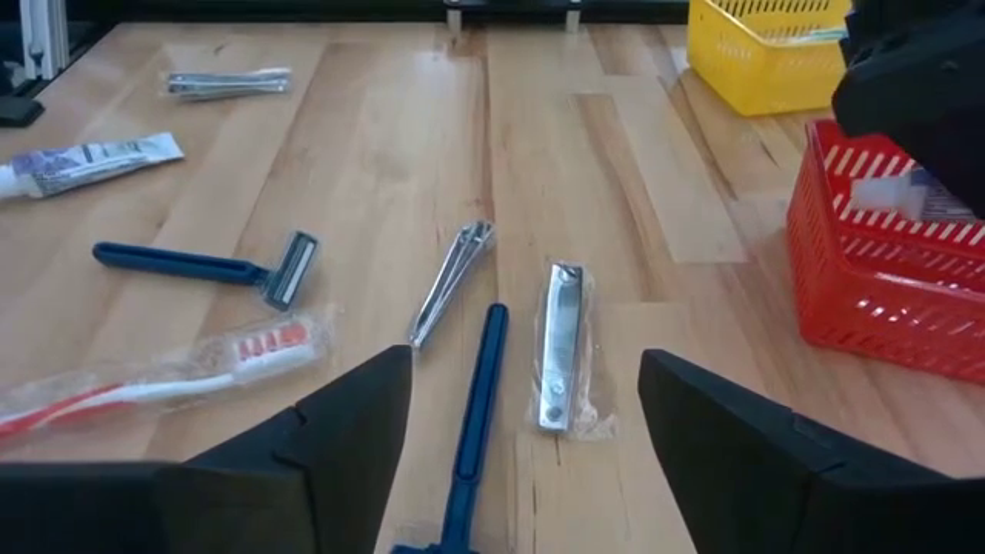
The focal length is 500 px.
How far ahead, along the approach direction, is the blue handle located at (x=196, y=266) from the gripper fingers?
133 millimeters
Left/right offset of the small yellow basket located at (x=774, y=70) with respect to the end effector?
176 millimeters right
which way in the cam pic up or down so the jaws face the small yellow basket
up
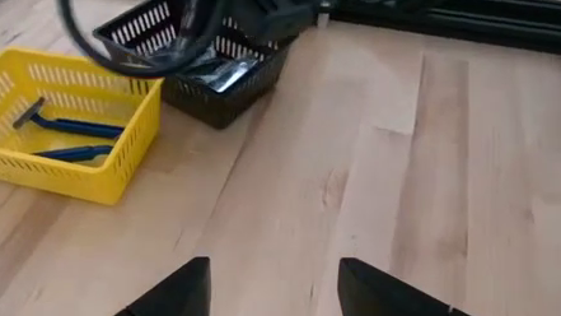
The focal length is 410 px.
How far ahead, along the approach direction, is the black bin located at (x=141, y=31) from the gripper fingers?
339 millimeters
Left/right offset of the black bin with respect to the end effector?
107 millimeters left
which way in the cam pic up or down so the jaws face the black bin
up
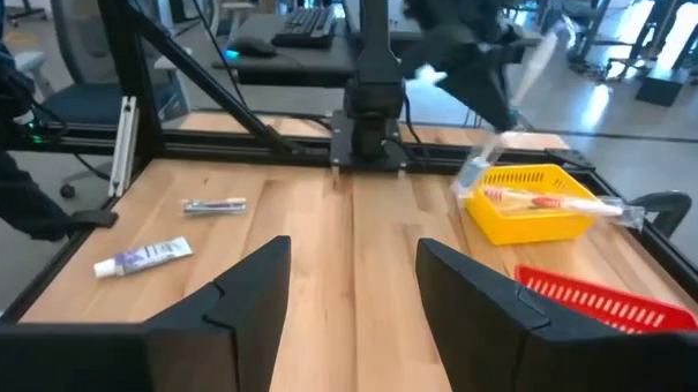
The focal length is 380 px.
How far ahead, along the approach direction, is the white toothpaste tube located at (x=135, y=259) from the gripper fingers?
264 millimeters
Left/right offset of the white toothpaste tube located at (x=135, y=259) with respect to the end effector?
223 millimeters left
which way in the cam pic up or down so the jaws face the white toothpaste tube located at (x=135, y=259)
down
